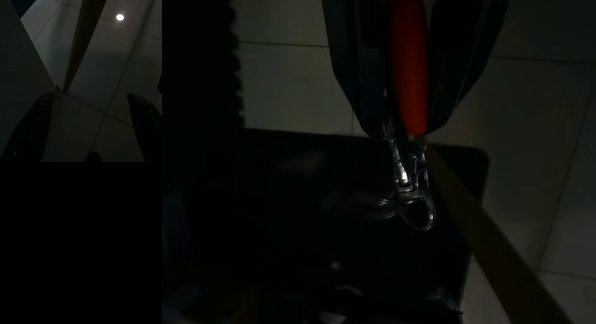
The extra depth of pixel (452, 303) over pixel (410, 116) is 891 millimeters.
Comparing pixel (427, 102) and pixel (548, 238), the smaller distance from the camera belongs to pixel (427, 102).
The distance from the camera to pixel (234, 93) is 849 millimeters.
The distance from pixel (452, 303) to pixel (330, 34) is 1091 millimeters.
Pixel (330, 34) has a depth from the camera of 68 millimeters.
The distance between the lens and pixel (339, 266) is 976 millimeters.
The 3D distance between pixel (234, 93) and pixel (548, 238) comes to 1091 millimeters.
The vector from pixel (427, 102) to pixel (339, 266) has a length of 985 millimeters.
